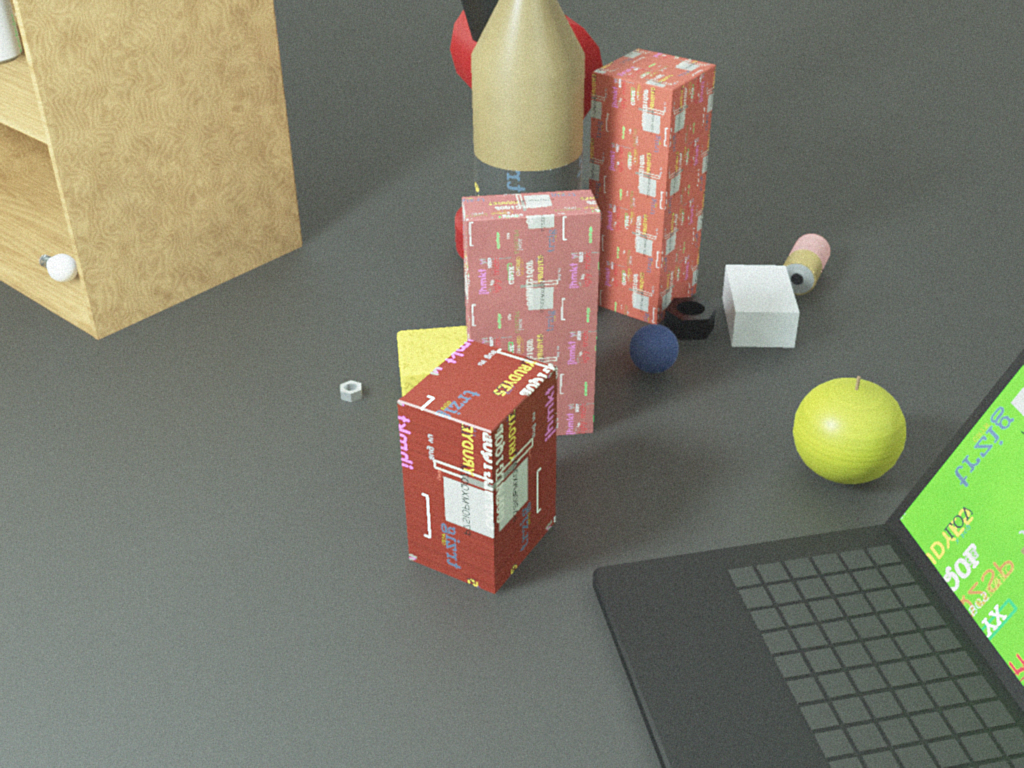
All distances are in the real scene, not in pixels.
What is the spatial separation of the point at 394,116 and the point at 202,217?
449 millimetres

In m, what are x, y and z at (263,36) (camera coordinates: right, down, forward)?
(-0.217, -0.303, 1.033)

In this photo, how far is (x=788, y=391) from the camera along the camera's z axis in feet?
3.090

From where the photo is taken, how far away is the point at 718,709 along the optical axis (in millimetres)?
660

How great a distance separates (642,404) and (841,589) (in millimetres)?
245

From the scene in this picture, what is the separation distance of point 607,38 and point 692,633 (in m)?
1.171

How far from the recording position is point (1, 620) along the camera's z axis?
739mm

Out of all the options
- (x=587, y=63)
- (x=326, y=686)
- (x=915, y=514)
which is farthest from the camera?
(x=587, y=63)

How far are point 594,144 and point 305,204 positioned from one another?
0.386 metres

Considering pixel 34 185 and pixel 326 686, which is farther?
pixel 34 185

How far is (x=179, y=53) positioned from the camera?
0.975 metres

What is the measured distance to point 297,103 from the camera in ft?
4.867

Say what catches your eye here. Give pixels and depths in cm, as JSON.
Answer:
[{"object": "nut", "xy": [351, 391], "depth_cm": 93.2}]

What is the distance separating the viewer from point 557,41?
2.902 ft

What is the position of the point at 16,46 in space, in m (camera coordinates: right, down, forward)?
(-0.446, -0.304, 1.065)

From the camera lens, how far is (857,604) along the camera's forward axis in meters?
0.726

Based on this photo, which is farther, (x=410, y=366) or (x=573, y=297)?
(x=410, y=366)

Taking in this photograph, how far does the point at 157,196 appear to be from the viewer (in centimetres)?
100.9
